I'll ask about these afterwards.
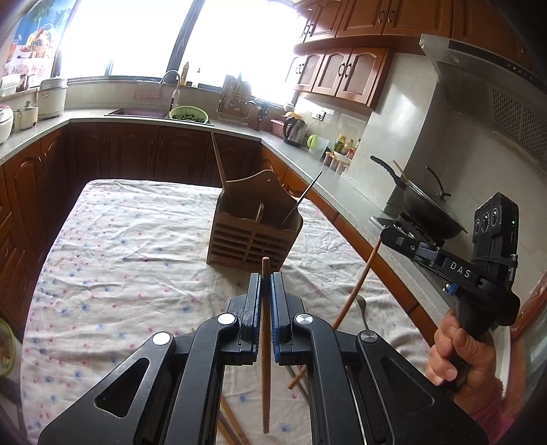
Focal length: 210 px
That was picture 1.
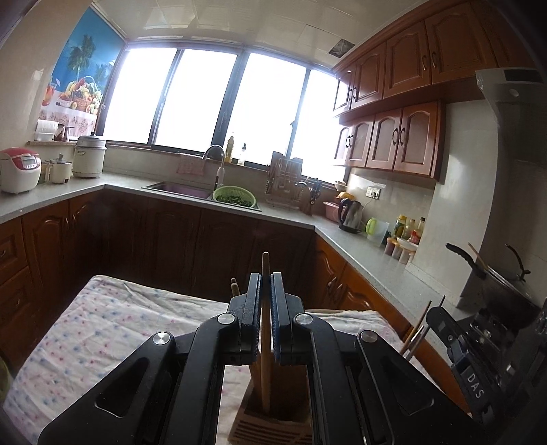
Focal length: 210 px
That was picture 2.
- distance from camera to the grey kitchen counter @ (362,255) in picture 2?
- ~93.5 centimeters
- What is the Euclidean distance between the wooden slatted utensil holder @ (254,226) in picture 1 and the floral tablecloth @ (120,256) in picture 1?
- ~25.9 centimeters
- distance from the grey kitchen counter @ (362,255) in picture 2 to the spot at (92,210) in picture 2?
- ~157.7 centimeters
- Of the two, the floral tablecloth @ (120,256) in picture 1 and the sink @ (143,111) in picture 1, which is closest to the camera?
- The floral tablecloth
